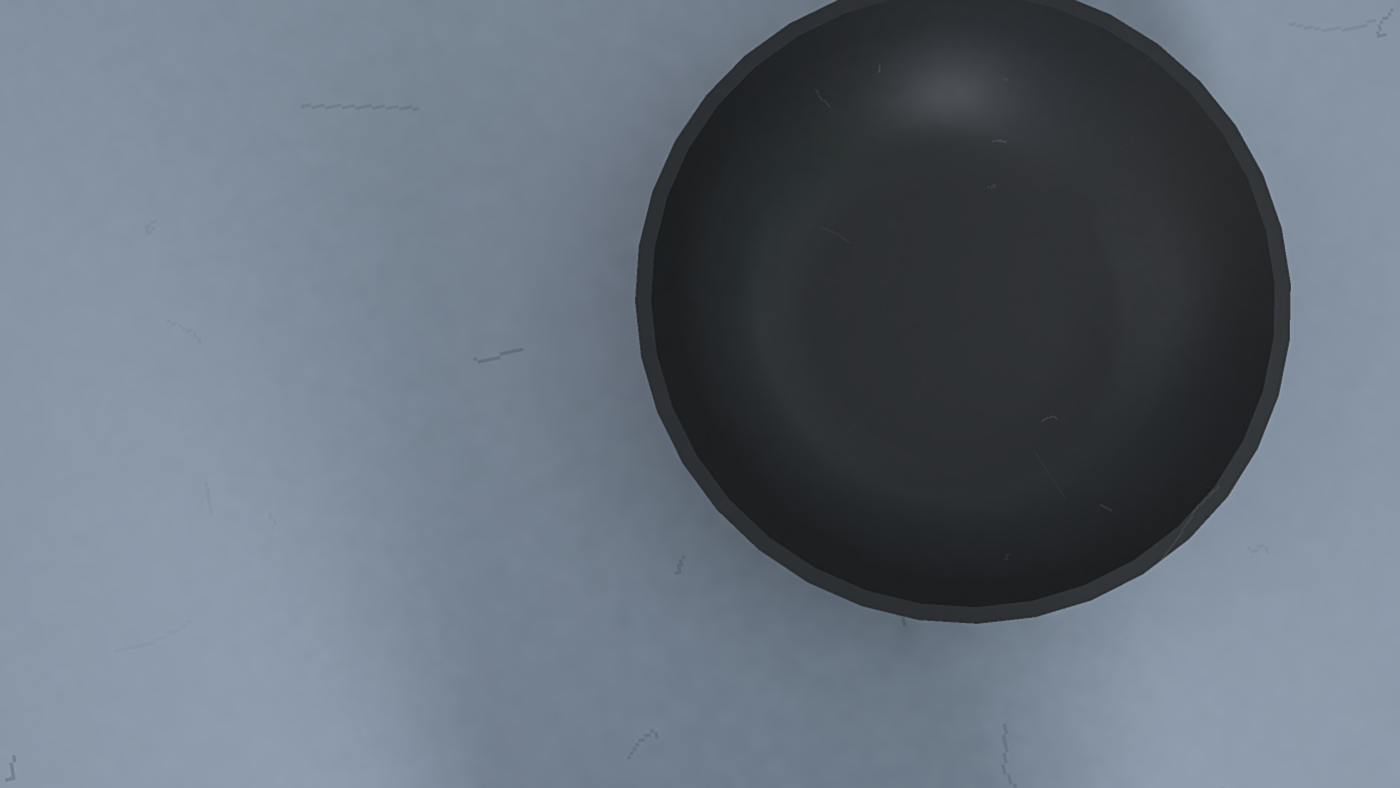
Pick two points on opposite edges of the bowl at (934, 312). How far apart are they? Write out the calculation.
True size: about 12.1 cm
Opposite edges: (636, 312), (1289, 312)
Size in the image = 1289 - 636 = 653 px
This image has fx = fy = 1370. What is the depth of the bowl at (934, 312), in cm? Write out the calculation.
Distance = focal length * true size / size in the image = 1370 * 12.1 / 653 = 25.4 cm
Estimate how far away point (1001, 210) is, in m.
0.281
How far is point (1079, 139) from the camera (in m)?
0.276
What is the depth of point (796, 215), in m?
0.280
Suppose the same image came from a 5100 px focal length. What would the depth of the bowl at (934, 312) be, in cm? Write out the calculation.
Distance = focal length * true size / size in the image = 5100 * 12.1 / 653 = 94.5 cm
